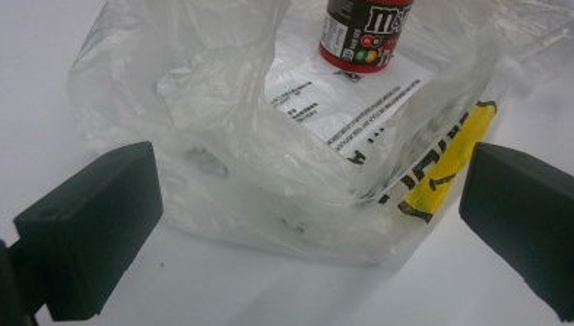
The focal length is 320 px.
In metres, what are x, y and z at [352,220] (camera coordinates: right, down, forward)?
(0.028, 0.025, 0.136)

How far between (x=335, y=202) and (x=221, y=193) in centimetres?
6.4

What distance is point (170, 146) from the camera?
0.178 m

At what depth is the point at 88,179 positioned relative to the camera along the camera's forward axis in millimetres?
69

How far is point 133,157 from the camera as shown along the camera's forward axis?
7.7 centimetres

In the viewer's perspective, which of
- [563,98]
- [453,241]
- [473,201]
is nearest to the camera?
[473,201]

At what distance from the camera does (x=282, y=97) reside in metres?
0.231

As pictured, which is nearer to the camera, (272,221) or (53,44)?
(272,221)

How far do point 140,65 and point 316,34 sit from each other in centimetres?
18.3

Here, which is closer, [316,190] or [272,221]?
[316,190]

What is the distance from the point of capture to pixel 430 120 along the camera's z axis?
15.1cm

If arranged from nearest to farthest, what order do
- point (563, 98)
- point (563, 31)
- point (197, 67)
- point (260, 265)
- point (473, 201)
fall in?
point (473, 201), point (197, 67), point (260, 265), point (563, 31), point (563, 98)

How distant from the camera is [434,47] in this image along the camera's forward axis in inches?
11.55

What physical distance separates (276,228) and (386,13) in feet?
0.583

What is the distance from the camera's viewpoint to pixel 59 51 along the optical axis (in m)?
0.242

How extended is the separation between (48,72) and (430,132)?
0.252 m

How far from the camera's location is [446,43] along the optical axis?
28.8 cm

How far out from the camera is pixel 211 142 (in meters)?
0.117

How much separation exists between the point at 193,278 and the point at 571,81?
390 millimetres

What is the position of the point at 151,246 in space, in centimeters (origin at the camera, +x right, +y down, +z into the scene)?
(-6.3, 3.8, 14.6)

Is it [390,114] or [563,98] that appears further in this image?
[563,98]

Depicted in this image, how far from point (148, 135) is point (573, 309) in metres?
0.177

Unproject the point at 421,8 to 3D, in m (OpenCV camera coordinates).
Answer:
(0.127, -0.146, 0.296)
